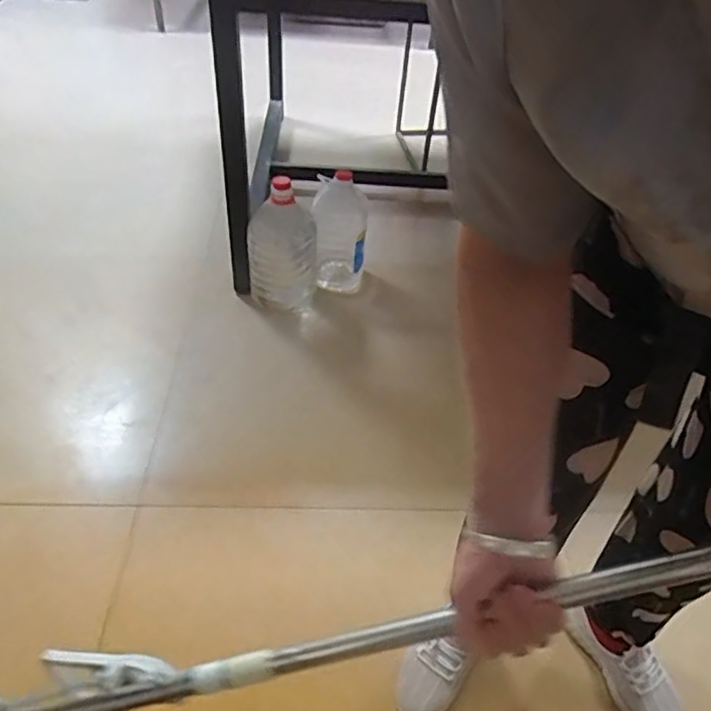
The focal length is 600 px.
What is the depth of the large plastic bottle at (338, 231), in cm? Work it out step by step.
Edges: (338, 169), (338, 292)
Real span ~ 32.0 cm
Span in the image = 292 - 169 = 123 px
Distance from the camera = focal length * real span / span in the image = 600 * 32.0 / 123 = 156.1 cm
